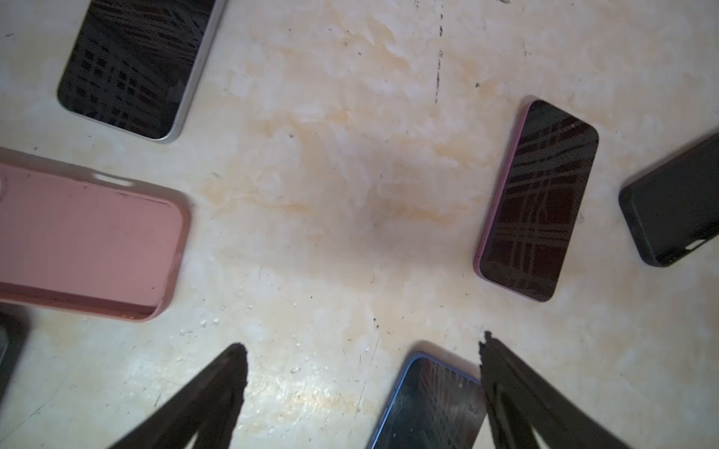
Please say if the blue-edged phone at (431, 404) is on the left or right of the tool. I'd say right.
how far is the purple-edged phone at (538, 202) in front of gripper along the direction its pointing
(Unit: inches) 4.9 in forward.
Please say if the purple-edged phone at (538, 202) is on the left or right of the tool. Easy: right.
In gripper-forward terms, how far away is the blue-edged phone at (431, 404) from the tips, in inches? 1.7 in more.
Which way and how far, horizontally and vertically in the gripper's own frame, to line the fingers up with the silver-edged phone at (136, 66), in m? The gripper should go 0.146 m left and 0.098 m up.
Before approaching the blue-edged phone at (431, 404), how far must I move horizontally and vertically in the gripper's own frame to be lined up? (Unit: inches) The in-plane displacement from the gripper axis to the blue-edged phone at (431, 404) amounts to 2.0 in right and 4.1 in down.
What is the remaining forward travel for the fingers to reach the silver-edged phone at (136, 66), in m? Around 0.128 m to go.
